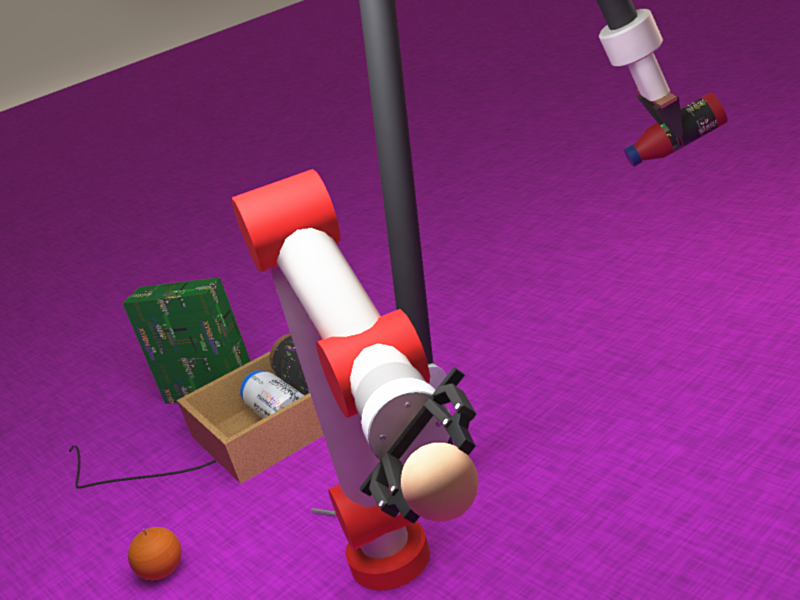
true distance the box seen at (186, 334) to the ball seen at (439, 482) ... 1.03 m
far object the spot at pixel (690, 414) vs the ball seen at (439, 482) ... the spot at pixel (690, 414)
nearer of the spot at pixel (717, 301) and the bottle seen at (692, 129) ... the bottle seen at (692, 129)
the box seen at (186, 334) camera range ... 1.60 m
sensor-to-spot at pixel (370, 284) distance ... 1.94 m
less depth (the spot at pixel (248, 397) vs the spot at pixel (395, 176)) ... the spot at pixel (395, 176)
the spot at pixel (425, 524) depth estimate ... 1.22 m
